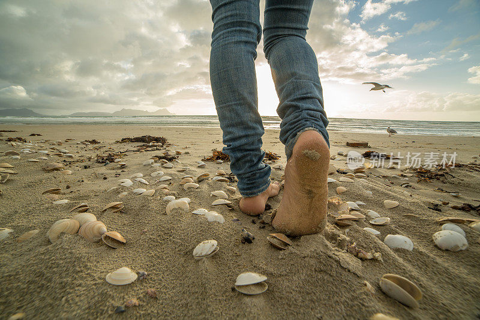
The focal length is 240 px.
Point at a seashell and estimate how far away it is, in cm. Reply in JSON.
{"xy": [401, 289], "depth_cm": 29.0}
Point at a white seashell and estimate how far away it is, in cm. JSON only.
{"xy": [450, 241], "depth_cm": 38.3}
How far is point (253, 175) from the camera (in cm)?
47.7
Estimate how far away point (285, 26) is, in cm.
46.2
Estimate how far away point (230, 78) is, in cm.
41.4
